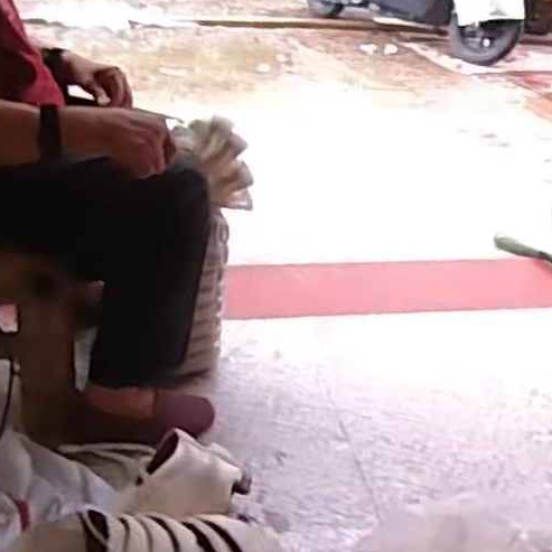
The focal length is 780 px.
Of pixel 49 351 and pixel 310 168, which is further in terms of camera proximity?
pixel 310 168

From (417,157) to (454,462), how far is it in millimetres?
1716

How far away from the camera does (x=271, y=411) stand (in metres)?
1.344

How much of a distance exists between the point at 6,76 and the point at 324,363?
0.777 m

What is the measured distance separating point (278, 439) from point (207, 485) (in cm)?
25.5

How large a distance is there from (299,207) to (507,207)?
21.89 inches

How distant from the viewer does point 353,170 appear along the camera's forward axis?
2.547 meters

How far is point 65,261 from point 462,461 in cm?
69.9

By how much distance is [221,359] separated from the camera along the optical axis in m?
1.431

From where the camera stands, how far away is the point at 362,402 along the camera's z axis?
1.383 meters

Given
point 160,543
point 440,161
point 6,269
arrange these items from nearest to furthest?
point 160,543 → point 6,269 → point 440,161

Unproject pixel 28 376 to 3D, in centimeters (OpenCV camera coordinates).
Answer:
(-38.2, 15.5, 118.4)

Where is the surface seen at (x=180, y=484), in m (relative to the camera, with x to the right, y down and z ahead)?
(-0.129, 0.277, 1.053)

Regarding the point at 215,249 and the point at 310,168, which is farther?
the point at 310,168

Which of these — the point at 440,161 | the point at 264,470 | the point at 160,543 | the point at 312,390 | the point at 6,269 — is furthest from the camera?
the point at 440,161

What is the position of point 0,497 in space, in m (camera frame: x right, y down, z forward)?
(-0.378, 0.303, 1.060)

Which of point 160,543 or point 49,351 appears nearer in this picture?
point 160,543

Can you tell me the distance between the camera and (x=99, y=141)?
94.2 cm

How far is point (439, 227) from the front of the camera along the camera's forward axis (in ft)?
6.740

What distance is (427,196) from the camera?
2.253 m

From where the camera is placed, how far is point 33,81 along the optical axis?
109.3 centimetres

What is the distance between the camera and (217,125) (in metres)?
1.241

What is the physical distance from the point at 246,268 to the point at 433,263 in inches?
17.90
